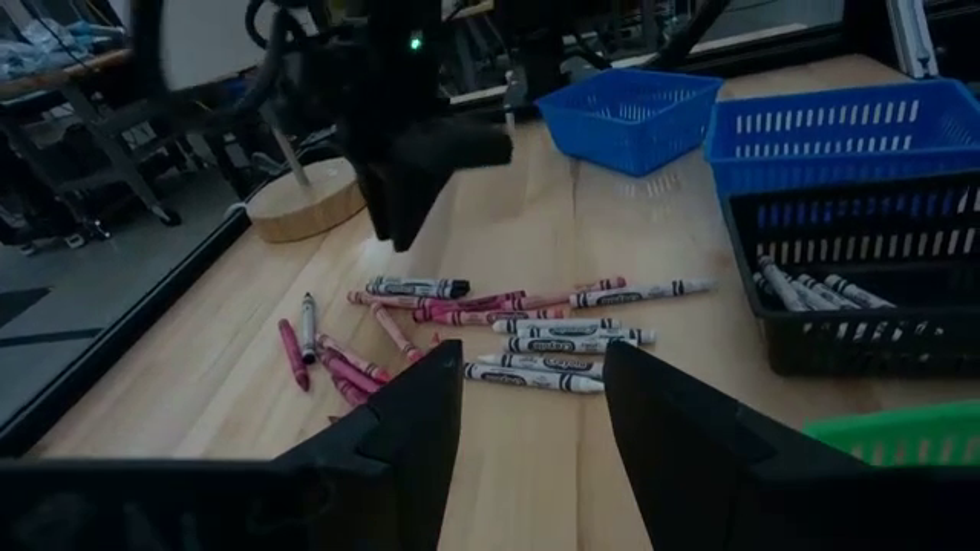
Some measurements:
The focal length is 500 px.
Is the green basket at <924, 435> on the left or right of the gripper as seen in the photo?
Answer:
Confirmed: right.
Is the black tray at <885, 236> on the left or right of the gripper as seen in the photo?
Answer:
Confirmed: right.
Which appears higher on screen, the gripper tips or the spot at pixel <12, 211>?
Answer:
In the photo, the spot at pixel <12, 211> appears higher than the gripper tips.
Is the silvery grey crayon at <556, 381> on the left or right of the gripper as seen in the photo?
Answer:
Confirmed: right.
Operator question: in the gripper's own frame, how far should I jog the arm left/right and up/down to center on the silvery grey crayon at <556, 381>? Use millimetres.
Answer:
You'd move 24 millimetres right and 92 millimetres down.
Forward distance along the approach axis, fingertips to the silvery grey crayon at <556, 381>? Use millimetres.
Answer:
About 143 millimetres along the axis.
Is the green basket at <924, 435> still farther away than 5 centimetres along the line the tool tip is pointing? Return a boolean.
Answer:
False
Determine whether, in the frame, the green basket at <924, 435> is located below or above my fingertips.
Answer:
In the frame, the green basket at <924, 435> is below the fingertips.
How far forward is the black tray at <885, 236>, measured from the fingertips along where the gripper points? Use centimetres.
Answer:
About 18 centimetres along the axis.
